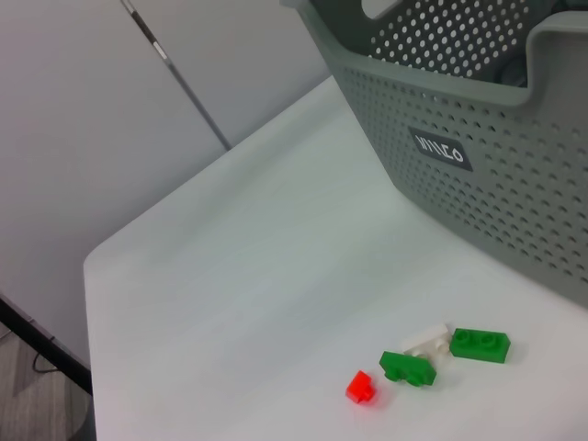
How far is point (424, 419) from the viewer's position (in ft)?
1.070

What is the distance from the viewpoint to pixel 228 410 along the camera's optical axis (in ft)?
1.349

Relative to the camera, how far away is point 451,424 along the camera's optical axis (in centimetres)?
31.5

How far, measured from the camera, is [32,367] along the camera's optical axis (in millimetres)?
2185

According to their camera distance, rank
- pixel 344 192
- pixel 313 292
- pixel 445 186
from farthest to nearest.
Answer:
pixel 344 192 → pixel 313 292 → pixel 445 186

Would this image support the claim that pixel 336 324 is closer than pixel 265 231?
Yes

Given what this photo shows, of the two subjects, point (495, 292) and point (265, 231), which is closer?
point (495, 292)

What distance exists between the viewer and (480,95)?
246 millimetres

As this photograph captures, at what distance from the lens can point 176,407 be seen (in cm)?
44.2

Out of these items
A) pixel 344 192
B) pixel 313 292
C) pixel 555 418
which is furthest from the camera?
pixel 344 192

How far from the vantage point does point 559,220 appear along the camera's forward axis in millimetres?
276

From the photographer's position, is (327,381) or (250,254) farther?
(250,254)

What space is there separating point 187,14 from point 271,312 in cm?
42.8

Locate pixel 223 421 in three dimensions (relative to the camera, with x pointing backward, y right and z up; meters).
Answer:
(-0.406, -0.055, -0.143)

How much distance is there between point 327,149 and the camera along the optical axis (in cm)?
62.9

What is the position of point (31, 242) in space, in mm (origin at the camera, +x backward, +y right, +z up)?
(-768, -366, -26)

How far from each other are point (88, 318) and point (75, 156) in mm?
229

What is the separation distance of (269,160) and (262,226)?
0.133m

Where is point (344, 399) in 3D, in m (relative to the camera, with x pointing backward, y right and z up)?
(-0.366, 0.029, -0.115)

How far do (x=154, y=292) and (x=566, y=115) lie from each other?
18.36 inches

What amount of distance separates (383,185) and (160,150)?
373 mm

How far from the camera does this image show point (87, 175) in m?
0.751

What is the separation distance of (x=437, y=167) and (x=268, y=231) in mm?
246
